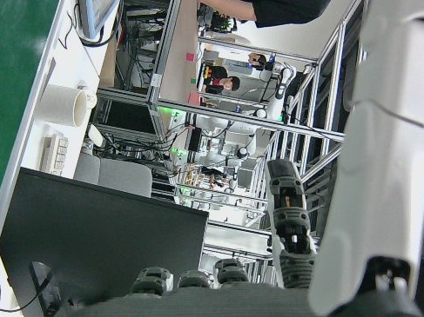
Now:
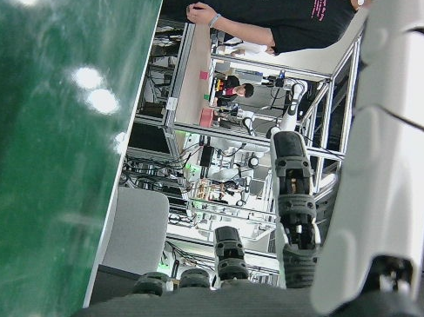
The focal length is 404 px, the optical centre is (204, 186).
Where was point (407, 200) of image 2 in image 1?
moved
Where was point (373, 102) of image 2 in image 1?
moved
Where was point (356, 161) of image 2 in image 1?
moved
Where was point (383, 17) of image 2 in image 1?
moved
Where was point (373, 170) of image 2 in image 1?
moved
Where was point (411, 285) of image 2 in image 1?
on the gripper
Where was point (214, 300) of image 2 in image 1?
on the gripper
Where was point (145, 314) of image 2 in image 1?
on the gripper
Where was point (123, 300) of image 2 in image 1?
on the gripper
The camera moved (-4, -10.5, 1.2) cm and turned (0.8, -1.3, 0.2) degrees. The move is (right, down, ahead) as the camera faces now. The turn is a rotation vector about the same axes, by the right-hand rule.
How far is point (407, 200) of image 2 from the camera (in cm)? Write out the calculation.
Match in image 1: it moved, so can't triangulate
Depth by eye ≈ 8.8 cm
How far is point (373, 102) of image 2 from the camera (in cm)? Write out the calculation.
Match in image 1: it moved, so can't triangulate
Depth by eye ≈ 9.4 cm
